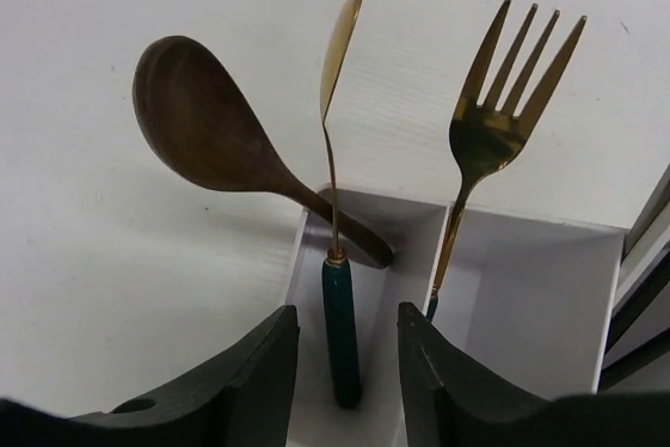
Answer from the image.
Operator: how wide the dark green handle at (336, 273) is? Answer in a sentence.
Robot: The real-world width of the dark green handle at (336, 273) is close to 1.2 centimeters.
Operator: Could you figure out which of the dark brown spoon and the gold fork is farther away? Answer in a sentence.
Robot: Seen from the camera, of the dark brown spoon and the gold fork the further one is the gold fork.
